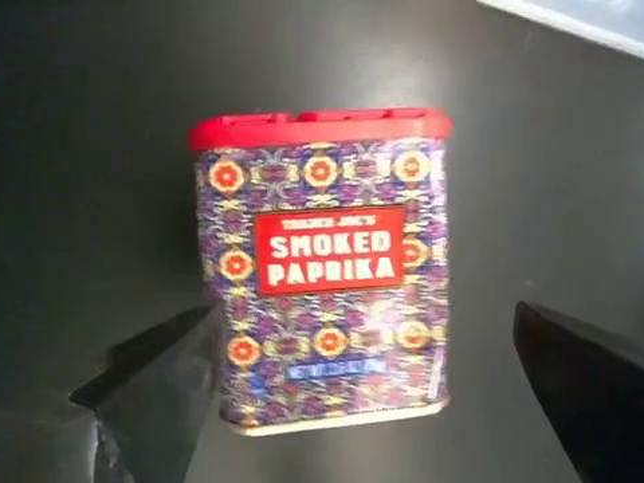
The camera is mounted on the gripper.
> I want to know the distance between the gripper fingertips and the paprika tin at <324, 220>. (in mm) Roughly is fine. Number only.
28
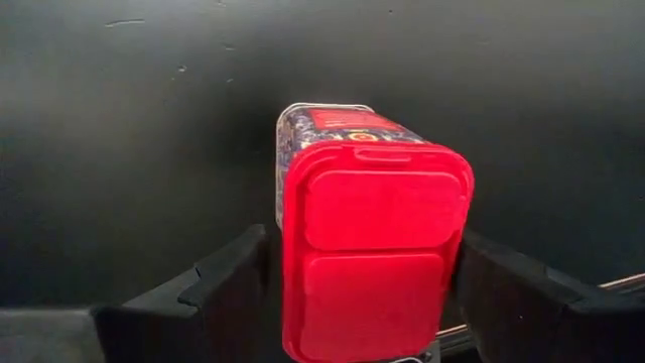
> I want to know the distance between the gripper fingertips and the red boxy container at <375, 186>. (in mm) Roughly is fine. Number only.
36
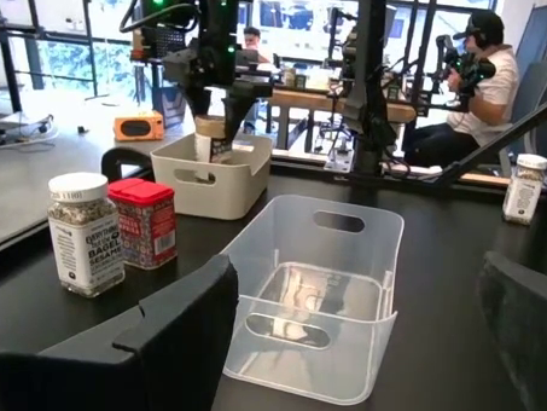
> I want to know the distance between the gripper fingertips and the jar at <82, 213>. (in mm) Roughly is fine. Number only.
330
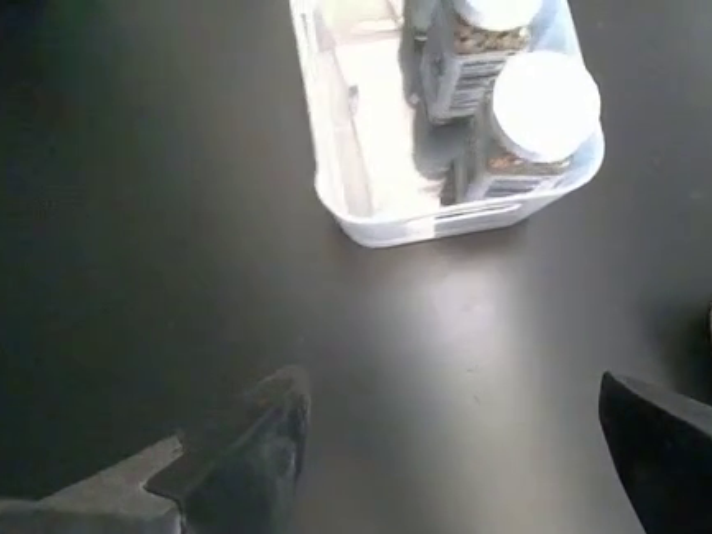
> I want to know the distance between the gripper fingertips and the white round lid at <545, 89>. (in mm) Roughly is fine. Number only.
163
